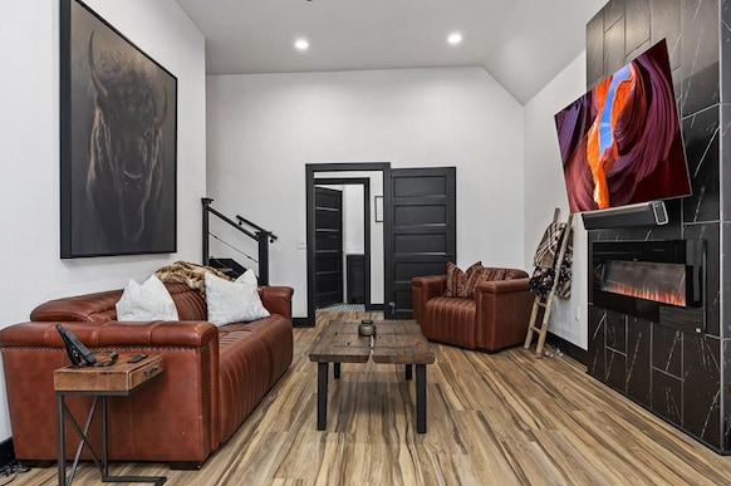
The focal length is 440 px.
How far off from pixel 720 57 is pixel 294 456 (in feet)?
9.90

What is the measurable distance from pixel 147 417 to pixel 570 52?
15.0 feet

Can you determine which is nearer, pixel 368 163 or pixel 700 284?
pixel 700 284

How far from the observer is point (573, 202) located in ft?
11.9

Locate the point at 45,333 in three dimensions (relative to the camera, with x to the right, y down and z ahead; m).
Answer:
(-1.54, 0.43, 2.07)

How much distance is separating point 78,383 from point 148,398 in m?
0.38

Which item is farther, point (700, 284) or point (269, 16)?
point (269, 16)

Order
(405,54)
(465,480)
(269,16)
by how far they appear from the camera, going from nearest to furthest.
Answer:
(465,480)
(269,16)
(405,54)

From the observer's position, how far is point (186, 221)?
4.29m

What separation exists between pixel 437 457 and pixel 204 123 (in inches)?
159

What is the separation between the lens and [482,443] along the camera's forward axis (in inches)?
95.9

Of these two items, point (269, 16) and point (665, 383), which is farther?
point (269, 16)

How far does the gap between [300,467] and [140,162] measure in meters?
2.57

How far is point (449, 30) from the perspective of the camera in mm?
4900

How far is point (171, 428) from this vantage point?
2.10m

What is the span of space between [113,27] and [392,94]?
11.9 ft

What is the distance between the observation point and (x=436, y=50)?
5.42 meters

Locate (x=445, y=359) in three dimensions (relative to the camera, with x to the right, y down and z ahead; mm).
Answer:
(763, 1124, 4259)

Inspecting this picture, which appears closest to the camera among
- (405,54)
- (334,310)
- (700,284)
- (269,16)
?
(700,284)

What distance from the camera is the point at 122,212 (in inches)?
124

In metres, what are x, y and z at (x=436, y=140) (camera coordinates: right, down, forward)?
(0.95, -1.38, 5.97)

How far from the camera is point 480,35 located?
16.5 ft

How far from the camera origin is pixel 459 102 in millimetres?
5953
